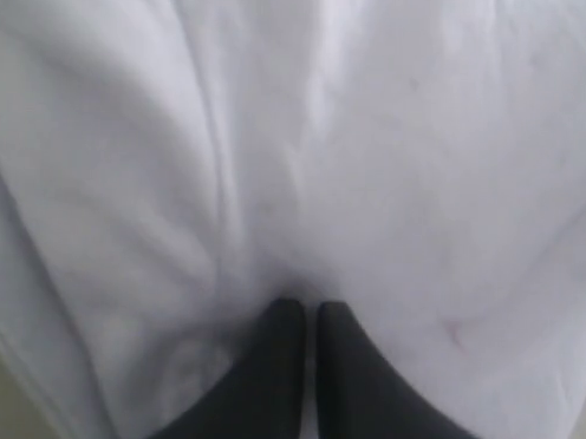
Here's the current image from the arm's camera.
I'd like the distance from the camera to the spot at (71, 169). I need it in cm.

Along the camera's viewing axis, the spot at (71, 169) is 10.3 centimeters out.

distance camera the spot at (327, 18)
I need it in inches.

The spot at (327, 18) is at a depth of 5.3 inches.

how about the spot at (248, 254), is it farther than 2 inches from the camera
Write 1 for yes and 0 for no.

1

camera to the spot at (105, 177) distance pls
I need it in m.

Relative to the camera, the spot at (105, 177) sits at a depth of 0.106 meters.

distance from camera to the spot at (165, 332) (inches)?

The distance between the lens and the spot at (165, 332) is 4.6 inches.

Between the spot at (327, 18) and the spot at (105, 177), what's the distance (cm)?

Measured point to point, the spot at (327, 18) and the spot at (105, 177) are 6.3 centimeters apart.

